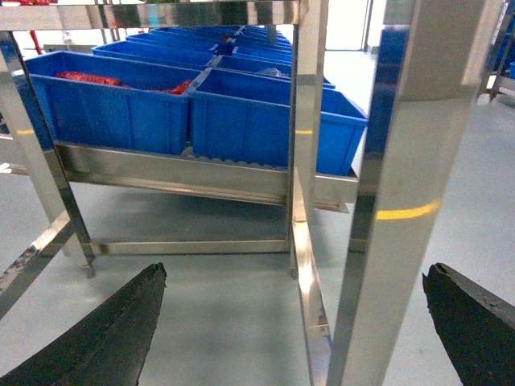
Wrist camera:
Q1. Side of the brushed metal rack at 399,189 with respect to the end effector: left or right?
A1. Right, no doubt.

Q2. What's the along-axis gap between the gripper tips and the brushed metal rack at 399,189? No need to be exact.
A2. Something like 0.08 m.

